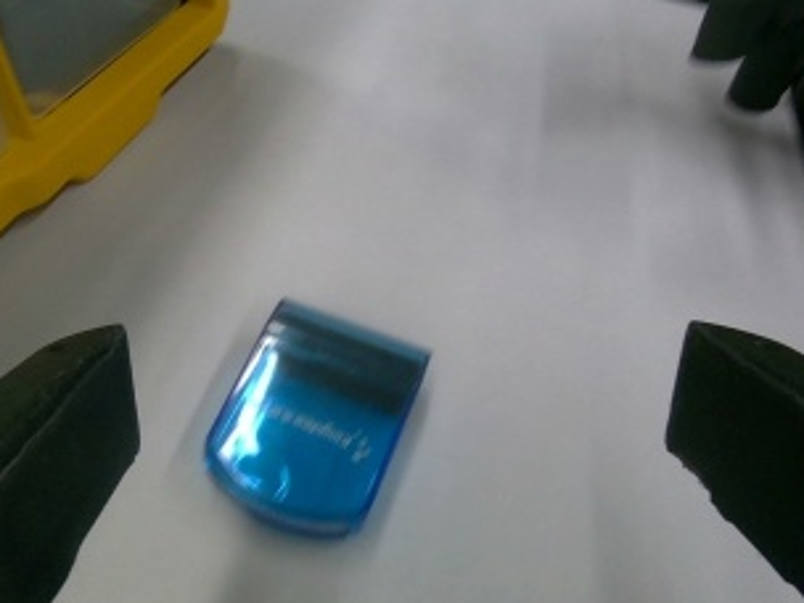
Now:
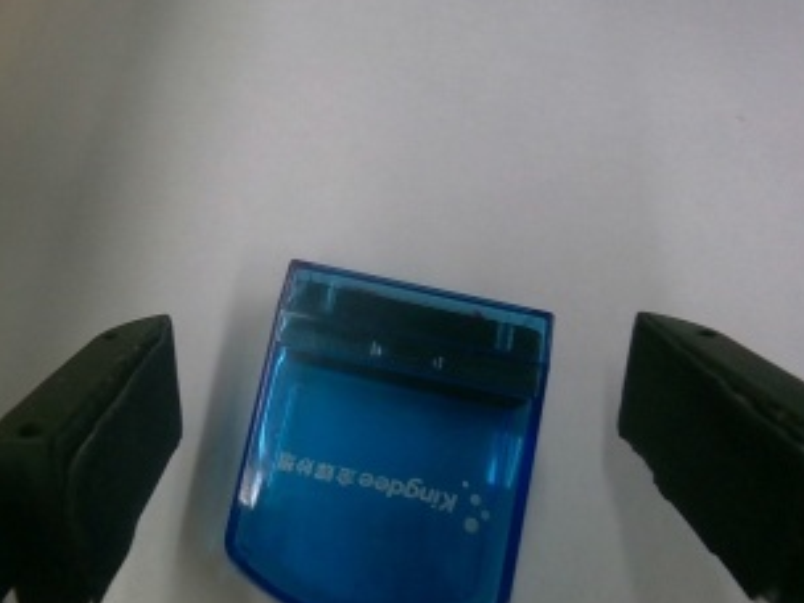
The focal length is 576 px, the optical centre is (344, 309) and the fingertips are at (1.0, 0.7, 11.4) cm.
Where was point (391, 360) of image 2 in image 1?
[328, 362]
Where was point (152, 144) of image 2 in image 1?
[210, 233]
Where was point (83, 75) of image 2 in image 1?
[176, 190]
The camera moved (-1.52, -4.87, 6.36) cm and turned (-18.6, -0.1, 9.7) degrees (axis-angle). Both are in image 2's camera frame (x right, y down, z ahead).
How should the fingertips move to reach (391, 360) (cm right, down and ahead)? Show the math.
Same point in image 1: (328, 362)
Lens distortion: small
Corrected for the turn = (328, 362) rotated by (18.6, 0.1, -9.7) degrees = (322, 175)
Shift in y = 175 − 360 = -185 px
Pixels from centre = 175 − 309 = -134 px
Depth = (focal length × move down − pixels from centre × move ahead) ÷ shift = (576 × (-4.87) − (-134) × 6.36) ÷ (-185) = (-2805.12 − (-852.24)) ÷ (-185) = -1952.88 ÷ (-185) = 10.6 cm
Right of the camera = (x − centre x) × depth ÷ focal length = (391 − 344) × 10.6 ÷ 576 = 0.9 cm
Down from the camera = (y − centre y) × depth ÷ focal length = (360 − 309) × 10.6 ÷ 576 = 0.9 cm
Offset = (right, down, depth) − fingertips = (0.9, 0.9, 10.6) − (1.0, 0.7, 11.4) = (-0.1, 0.2, -0.8) cm
Would the fingertips close on that exact spot? yes
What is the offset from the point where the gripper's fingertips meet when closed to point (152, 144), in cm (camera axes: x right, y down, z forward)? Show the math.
Same point in image 1: (210, 233)
Lens distortion: small
Corrected for the turn = (210, 233) rotated by (18.6, 0.1, -9.7) degrees = (169, 55)
Shift in y = 55 − 144 = -89 px
Pixels from centre = 55 − 309 = -254 px
Depth = (focal length × move down − pixels from centre × move ahead) ÷ shift = (576 × (-4.87) − (-254) × 6.36) ÷ (-89) = (-2805.12 − (-1615.44)) ÷ (-89) = -1189.68 ÷ (-89) = 13.4 cm
Right of the camera = (x − centre x) × depth ÷ focal length = (152 − 344) × 13.4 ÷ 576 = -4.5 cm
Down from the camera = (y − centre y) × depth ÷ focal length = (144 − 309) × 13.4 ÷ 576 = -3.8 cm
Offset = (right, down, depth) − fingertips = (-4.5, -3.8, 13.4) − (1.0, 0.7, 11.4) = (-5.5, -4.5, 2.0) cm
Would the fingertips close on that exact spot? no
